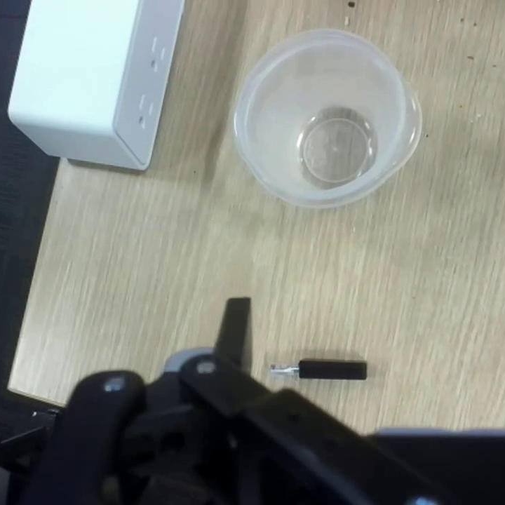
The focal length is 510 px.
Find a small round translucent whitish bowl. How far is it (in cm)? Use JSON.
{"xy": [329, 111], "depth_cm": 32.4}
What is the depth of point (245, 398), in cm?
9.9
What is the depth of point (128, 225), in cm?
35.7
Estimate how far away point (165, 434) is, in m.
0.112
